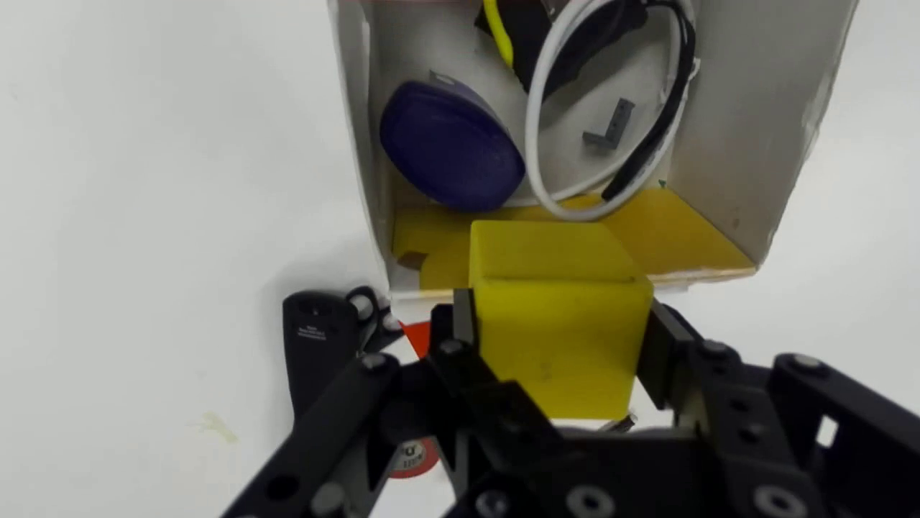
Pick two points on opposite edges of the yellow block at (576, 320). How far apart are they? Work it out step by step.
Physical size ~ 5.0 cm
Edges: (477, 318), (646, 322)
Size in pixels = sqrt((646 - 477)**2 + (322 - 318)**2) = 169 px
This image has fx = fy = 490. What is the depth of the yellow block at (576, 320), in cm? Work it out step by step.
Distance from the camera = focal length * physical size / size in pixels = 490 * 5.0 / 169 = 14.5 cm
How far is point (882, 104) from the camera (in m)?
0.295
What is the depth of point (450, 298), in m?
0.228
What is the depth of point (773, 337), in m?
0.381
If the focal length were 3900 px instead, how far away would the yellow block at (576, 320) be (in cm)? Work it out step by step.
Distance from the camera = focal length * physical size / size in pixels = 3900 * 5.0 / 169 = 115.4 cm
